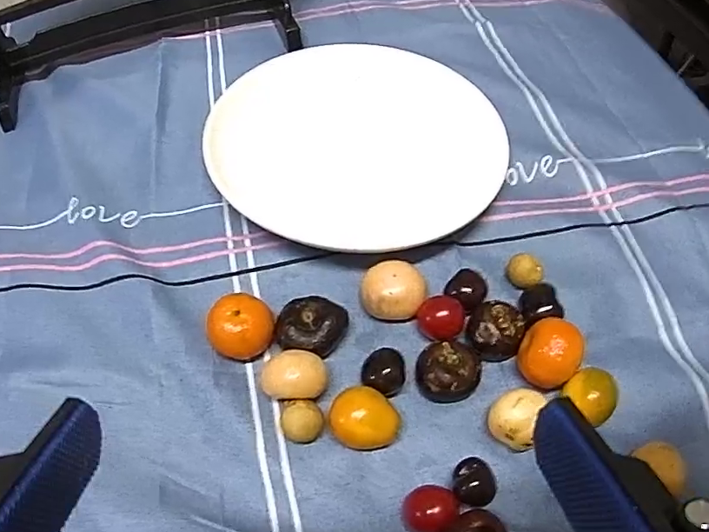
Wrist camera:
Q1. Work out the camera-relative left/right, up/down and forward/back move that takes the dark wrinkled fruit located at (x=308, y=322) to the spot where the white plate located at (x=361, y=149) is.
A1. 4.5 centimeters to the right, then 13.6 centimeters up, then 11.3 centimeters forward

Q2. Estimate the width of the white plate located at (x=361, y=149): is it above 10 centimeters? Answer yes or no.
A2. Yes

